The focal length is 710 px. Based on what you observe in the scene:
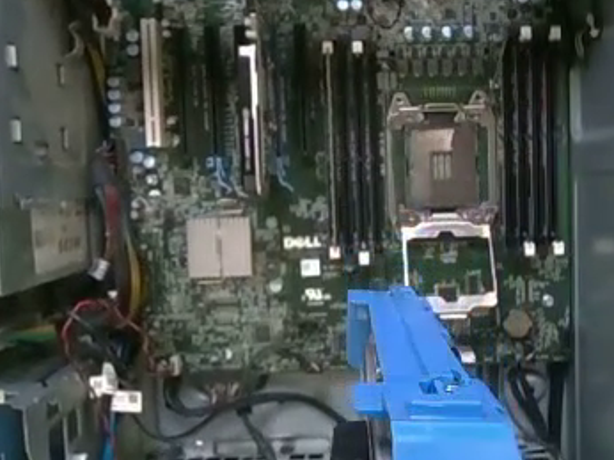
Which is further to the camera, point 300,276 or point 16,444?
point 300,276

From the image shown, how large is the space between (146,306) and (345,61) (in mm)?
221

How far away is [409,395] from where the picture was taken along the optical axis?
13.4 cm

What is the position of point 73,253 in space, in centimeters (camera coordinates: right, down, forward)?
(-14.8, 1.5, 46.0)

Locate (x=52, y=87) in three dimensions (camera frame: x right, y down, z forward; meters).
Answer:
(-0.150, -0.084, 0.429)

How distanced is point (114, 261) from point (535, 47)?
0.32 metres

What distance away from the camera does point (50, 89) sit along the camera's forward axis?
42.6 cm

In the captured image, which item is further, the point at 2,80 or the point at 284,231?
the point at 284,231

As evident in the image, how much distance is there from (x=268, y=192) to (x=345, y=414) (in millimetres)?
173

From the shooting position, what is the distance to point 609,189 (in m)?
0.42

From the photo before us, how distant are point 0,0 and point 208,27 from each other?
154 millimetres

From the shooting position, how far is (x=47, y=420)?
0.40 m

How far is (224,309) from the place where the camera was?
50.6 cm

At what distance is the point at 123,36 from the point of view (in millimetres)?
496

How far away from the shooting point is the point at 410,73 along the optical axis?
1.605 feet

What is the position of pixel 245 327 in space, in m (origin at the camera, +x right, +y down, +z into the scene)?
(-0.043, 0.070, 0.507)

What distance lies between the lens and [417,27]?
488 mm

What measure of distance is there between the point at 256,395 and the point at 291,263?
9.9 centimetres

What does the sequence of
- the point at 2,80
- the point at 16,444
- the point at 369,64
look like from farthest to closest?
the point at 369,64, the point at 16,444, the point at 2,80

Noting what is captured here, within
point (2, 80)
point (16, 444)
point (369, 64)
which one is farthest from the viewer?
point (369, 64)

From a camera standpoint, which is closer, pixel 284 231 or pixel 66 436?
pixel 66 436

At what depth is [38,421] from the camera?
39.1cm

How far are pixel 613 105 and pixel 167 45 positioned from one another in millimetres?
297
